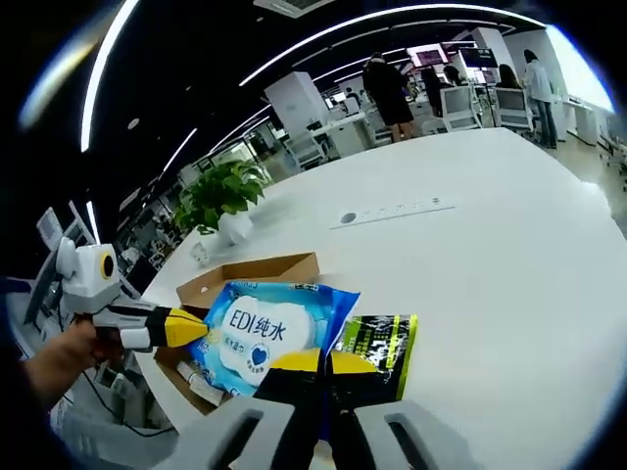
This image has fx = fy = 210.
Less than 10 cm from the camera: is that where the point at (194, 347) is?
No.
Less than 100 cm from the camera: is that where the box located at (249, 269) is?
Yes.
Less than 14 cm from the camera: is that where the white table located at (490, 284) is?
No.
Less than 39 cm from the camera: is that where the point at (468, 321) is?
Yes.
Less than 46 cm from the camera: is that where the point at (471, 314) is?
Yes.
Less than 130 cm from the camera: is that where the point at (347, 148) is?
No.
